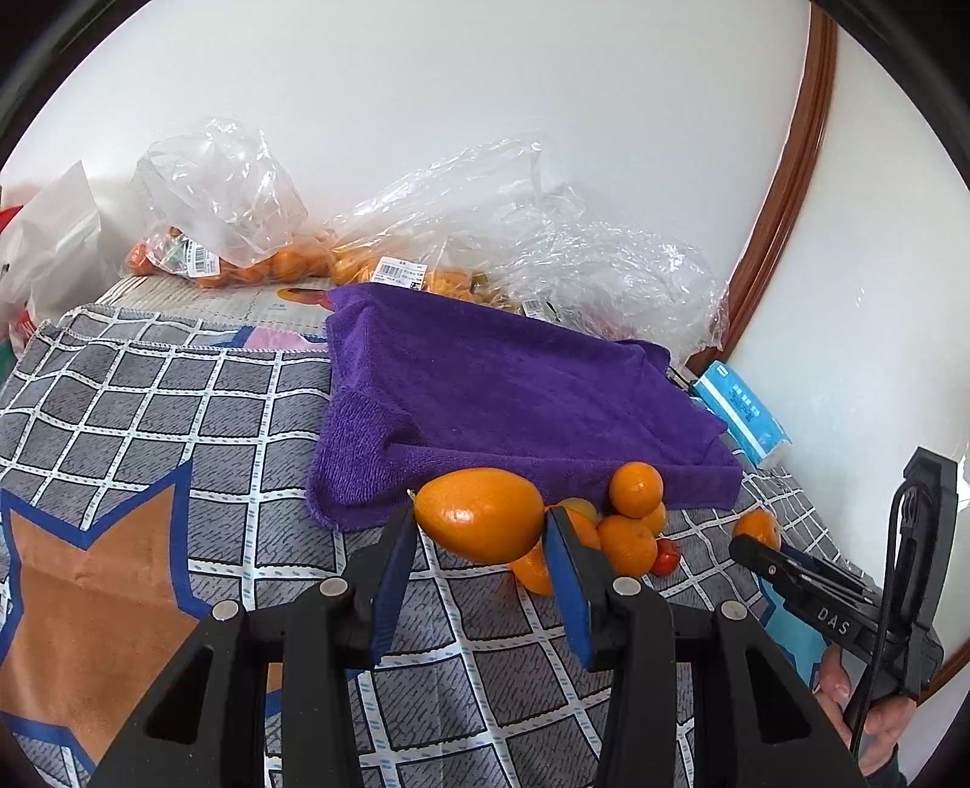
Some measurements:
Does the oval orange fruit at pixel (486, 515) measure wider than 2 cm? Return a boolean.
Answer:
true
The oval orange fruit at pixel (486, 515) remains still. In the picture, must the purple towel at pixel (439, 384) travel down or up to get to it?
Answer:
down
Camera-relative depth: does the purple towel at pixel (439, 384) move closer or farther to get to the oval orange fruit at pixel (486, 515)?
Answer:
closer
